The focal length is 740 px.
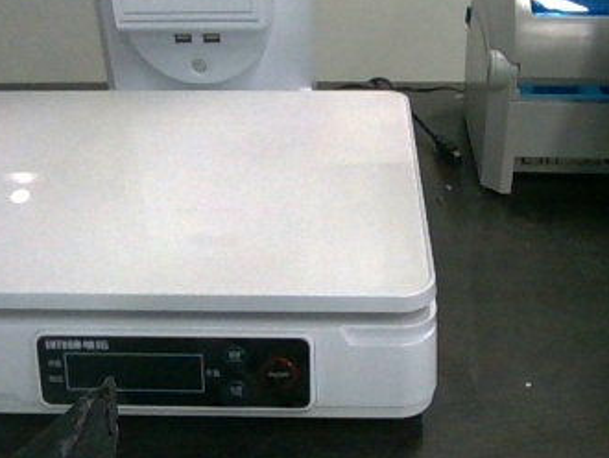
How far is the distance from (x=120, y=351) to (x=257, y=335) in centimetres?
6.7

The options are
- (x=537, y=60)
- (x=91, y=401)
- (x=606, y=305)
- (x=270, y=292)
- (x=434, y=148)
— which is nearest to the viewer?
(x=91, y=401)

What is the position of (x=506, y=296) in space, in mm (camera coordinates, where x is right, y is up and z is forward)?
(136, -46, 498)

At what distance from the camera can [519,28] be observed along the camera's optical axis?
557 mm

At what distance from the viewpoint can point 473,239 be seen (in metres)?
0.561

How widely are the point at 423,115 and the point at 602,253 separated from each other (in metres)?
0.300

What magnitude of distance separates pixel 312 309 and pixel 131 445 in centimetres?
11.7

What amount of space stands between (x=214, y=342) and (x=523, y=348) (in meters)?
0.196

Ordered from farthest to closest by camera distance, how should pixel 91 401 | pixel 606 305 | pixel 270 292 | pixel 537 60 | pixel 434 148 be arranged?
pixel 434 148, pixel 537 60, pixel 606 305, pixel 270 292, pixel 91 401

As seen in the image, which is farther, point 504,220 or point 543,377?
point 504,220

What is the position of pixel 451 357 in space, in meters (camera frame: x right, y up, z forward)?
(0.088, -0.077, 0.443)

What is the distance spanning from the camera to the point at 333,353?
368mm

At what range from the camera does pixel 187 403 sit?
1.236 feet

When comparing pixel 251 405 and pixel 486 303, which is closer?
pixel 251 405

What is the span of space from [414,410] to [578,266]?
0.208 meters

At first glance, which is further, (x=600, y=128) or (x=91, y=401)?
(x=600, y=128)

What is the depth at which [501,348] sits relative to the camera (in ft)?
1.475

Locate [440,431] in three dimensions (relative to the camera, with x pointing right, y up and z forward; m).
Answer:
(0.071, -0.106, 0.389)

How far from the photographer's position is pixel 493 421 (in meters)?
0.394

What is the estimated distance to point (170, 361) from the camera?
36.8cm

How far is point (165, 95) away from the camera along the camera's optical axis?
1.993 feet

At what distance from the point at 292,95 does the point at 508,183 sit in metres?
0.192

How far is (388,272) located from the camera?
1.228 feet
